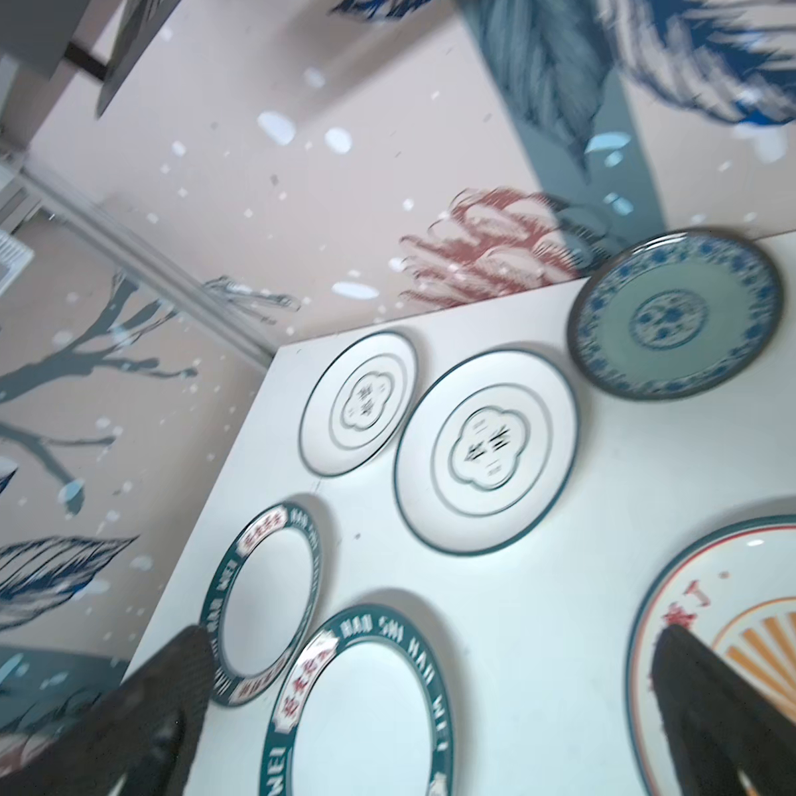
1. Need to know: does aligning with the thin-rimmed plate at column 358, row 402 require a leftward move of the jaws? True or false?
true
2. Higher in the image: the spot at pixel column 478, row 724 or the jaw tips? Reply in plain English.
The jaw tips are higher in the image.
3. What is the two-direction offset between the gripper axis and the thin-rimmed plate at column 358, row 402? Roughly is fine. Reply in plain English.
To center the thin-rimmed plate at column 358, row 402 on the tool axis, the gripper moves 0.08 meters left and 0.16 meters down.
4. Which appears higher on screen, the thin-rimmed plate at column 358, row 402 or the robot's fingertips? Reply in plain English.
The thin-rimmed plate at column 358, row 402 is higher in the shot.
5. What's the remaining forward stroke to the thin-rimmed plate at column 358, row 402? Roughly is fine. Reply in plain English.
For the fingertips to be even with the thin-rimmed plate at column 358, row 402, the arm must advance 0.41 meters.
